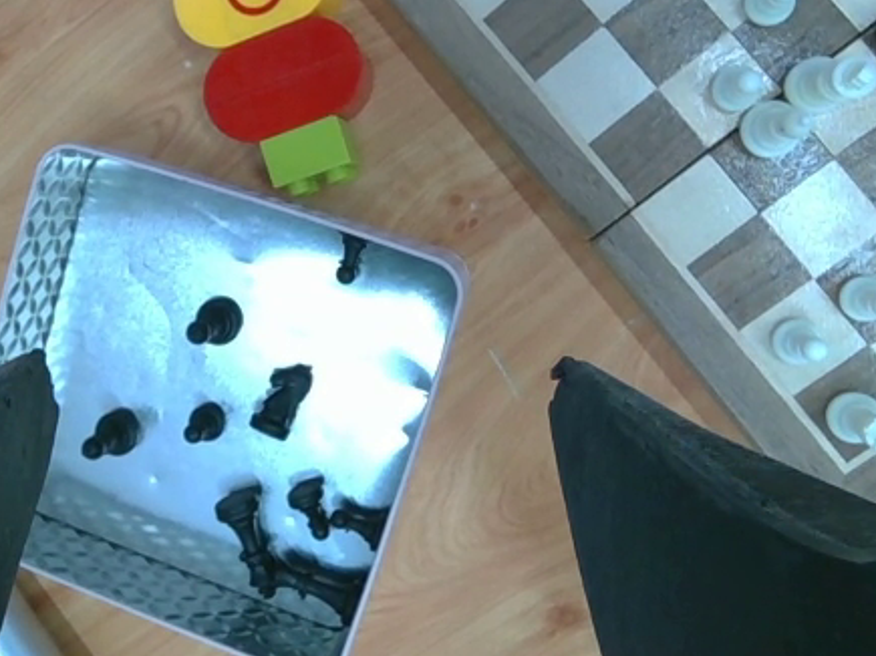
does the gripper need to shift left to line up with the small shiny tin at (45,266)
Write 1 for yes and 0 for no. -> 1
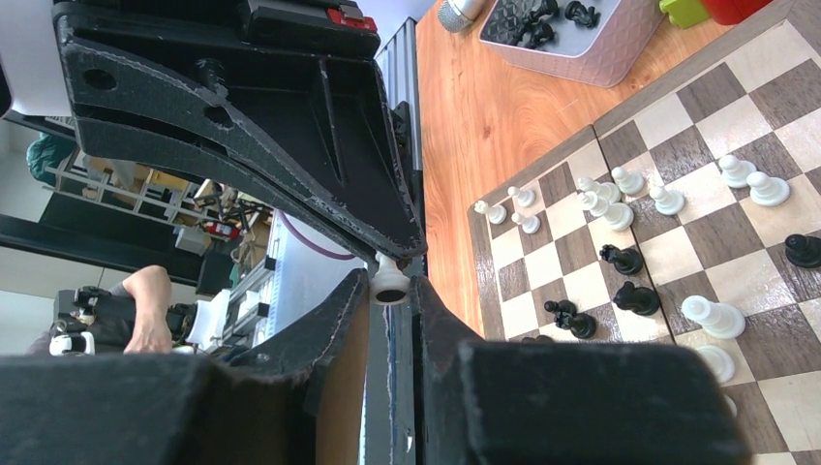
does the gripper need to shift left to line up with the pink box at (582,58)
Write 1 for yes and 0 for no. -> 0
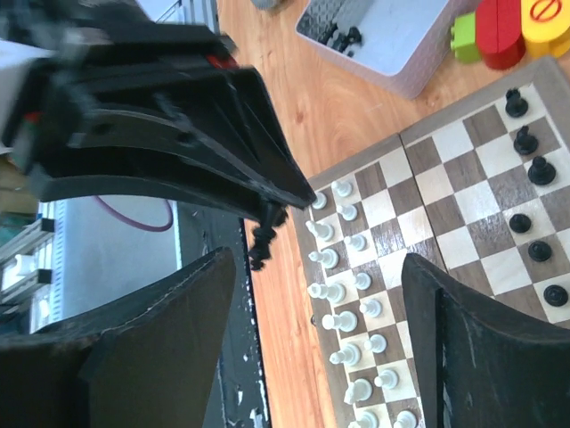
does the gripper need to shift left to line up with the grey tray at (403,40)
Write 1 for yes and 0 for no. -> 0
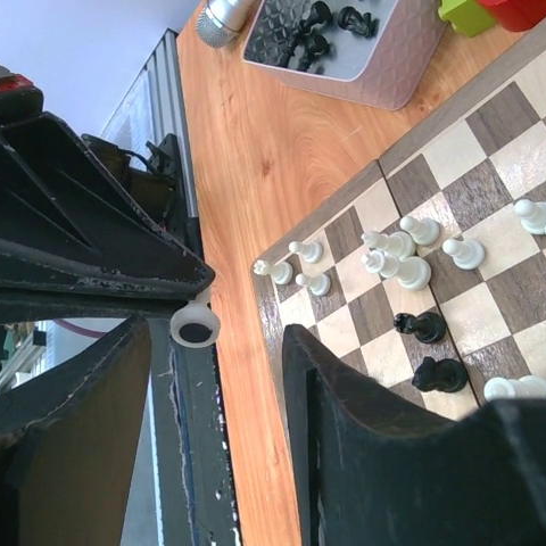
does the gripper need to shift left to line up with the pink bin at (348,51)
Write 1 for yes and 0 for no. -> 0
